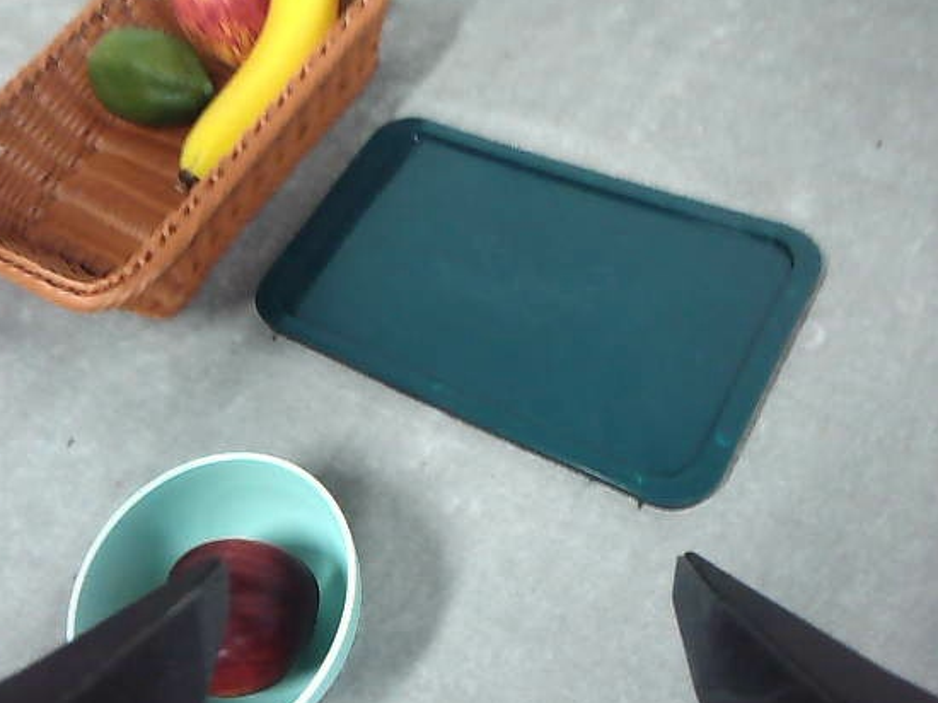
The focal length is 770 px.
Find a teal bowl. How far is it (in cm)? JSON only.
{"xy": [260, 497], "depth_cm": 35.8}
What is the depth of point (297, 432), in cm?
39.5
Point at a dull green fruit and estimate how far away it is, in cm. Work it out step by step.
Pixel: (147, 74)
Edge pixels: (89, 76), (207, 76)
Apparent size = 207 - 89 = 118 px
Actual size ≈ 7.1 cm
Distance = focal length · actual size / apparent size = 770 · 7.1 / 118 = 46.3 cm
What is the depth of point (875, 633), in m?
0.302
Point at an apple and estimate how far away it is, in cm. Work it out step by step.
Pixel: (272, 586)
Edge pixels: (231, 539), (277, 680)
Apparent size = √((277 - 231)² + (680 - 539)²) = 148 px
Actual size ≈ 6.0 cm
Distance = focal length · actual size / apparent size = 770 · 6.0 / 148 = 31.2 cm
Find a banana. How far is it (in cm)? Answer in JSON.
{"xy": [302, 16], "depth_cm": 44.9}
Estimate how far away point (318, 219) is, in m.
0.453
